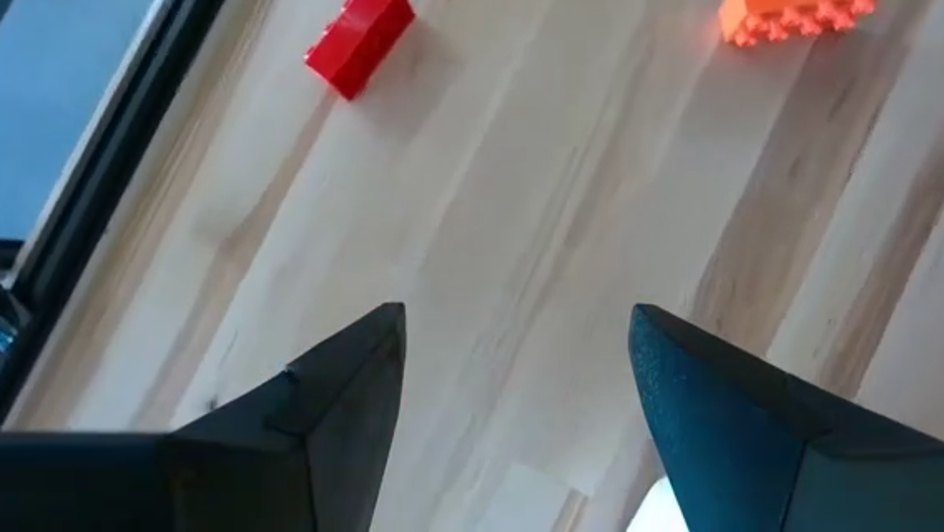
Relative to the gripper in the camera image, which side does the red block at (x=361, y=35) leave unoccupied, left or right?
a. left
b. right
b

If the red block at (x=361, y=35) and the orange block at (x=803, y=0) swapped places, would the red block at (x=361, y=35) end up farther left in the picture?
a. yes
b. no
b

